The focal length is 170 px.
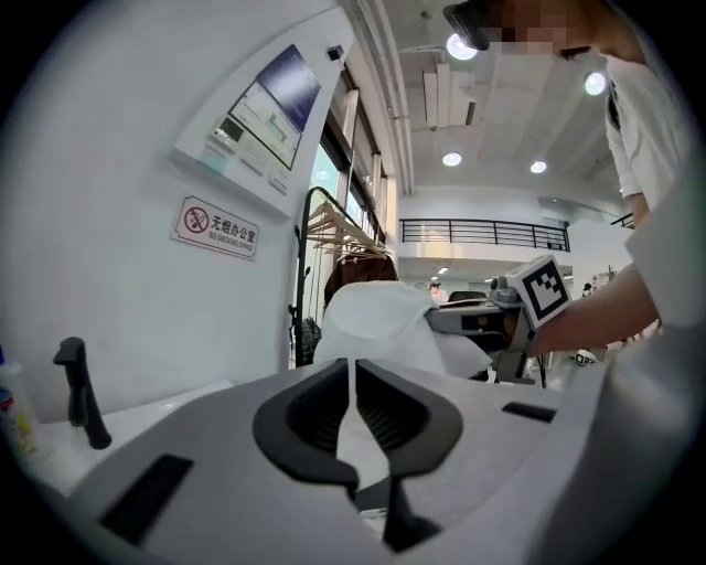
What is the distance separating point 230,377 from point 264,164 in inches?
25.99

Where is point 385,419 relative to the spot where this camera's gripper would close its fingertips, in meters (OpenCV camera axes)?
(0.011, 0.024, -0.038)

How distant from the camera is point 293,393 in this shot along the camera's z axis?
0.06 metres

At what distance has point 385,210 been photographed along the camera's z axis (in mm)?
4324

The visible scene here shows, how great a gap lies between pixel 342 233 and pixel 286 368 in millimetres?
721

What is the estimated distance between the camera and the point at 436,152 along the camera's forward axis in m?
3.92

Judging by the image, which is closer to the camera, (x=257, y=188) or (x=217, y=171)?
(x=217, y=171)

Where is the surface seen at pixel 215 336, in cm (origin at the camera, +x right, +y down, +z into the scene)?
(-36.3, 15.9, 36.2)

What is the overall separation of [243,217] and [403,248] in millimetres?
5268

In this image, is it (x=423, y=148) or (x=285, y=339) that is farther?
(x=423, y=148)

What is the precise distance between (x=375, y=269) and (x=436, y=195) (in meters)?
5.47

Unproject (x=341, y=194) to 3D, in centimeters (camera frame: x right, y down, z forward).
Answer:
(-9.6, -90.1, 169.6)

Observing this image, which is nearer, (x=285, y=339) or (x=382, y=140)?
(x=285, y=339)

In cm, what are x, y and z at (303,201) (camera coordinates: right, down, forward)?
(-19.3, -31.8, 64.4)

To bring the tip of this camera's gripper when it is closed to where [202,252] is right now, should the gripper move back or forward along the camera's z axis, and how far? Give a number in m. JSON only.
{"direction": "forward", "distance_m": 0.224}

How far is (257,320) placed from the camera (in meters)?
0.49

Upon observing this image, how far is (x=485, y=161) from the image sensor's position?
3.69 metres

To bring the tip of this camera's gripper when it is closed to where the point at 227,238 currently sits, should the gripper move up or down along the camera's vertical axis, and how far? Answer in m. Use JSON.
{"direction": "up", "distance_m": 0.162}

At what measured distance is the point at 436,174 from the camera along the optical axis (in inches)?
184.41

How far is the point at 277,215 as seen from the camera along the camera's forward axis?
546mm

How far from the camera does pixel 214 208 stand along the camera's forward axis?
350 mm

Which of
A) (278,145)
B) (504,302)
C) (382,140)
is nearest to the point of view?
(504,302)

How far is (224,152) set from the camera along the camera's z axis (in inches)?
11.93

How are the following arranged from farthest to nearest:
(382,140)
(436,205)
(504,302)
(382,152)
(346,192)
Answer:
(436,205)
(382,152)
(382,140)
(346,192)
(504,302)

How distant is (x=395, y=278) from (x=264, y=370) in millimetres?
933

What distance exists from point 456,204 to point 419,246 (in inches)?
76.84

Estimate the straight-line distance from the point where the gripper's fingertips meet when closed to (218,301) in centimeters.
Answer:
45.3
